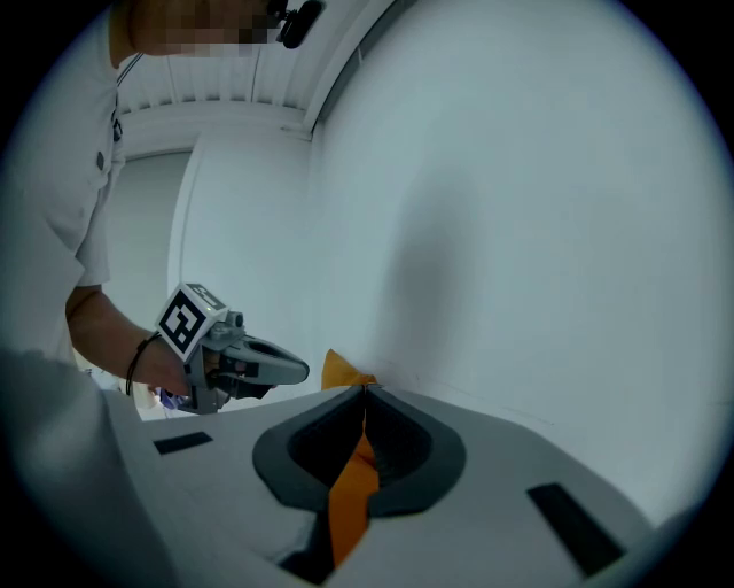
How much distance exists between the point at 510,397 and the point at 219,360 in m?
0.461

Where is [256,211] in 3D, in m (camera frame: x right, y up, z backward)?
(-0.868, 0.658, -1.139)

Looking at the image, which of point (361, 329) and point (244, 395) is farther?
point (361, 329)

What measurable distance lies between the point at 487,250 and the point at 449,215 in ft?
0.427

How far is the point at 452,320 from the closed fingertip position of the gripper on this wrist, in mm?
329

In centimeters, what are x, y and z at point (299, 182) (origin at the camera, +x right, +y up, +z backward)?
(-59.8, 101.0, -131.5)

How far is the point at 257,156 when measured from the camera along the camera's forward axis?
111.1cm

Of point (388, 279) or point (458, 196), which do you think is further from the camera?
point (388, 279)

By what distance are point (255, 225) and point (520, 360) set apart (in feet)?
5.204

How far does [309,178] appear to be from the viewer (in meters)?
1.315

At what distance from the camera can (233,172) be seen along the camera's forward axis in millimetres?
1021

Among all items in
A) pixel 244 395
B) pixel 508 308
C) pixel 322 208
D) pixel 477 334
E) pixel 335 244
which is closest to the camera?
pixel 244 395

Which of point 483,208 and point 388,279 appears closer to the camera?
point 483,208

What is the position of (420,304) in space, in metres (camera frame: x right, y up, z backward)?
(0.142, -0.024, -0.452)

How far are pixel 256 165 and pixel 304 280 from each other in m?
1.101

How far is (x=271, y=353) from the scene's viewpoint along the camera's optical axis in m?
0.233

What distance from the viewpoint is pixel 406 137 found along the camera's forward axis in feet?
1.458

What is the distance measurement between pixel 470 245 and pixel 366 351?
546mm

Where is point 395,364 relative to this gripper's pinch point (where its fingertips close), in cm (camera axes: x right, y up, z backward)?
(9.8, -17.3, -43.8)

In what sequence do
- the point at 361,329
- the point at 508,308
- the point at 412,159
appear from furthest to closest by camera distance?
the point at 361,329 > the point at 412,159 > the point at 508,308

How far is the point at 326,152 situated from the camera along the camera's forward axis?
45.21 inches

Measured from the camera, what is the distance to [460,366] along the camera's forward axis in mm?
347

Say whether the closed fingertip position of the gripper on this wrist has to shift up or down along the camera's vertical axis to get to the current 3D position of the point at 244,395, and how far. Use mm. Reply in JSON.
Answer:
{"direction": "down", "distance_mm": 75}

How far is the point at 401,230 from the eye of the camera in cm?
50.0

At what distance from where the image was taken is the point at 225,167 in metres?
0.980

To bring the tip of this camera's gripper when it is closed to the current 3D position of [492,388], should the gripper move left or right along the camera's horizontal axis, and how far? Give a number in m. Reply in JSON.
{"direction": "right", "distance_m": 0.258}

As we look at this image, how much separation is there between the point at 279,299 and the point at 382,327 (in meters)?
0.956
